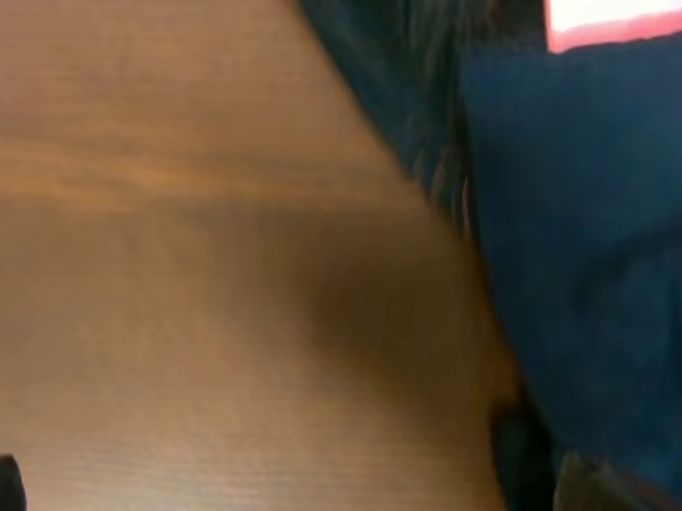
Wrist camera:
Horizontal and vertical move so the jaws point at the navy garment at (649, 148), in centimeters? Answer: About 16.7 cm right and 3.1 cm up.
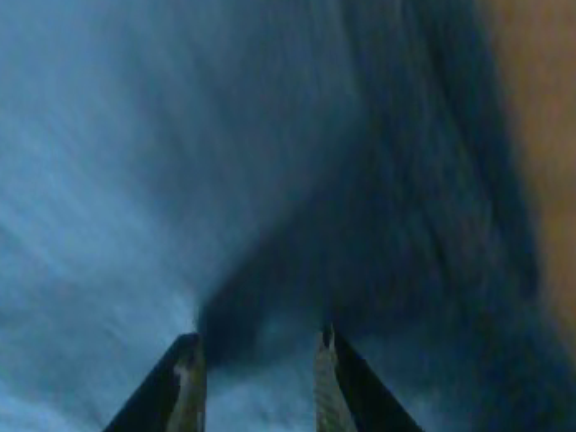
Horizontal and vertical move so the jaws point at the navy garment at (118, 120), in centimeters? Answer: About 2.9 cm left and 3.5 cm up.
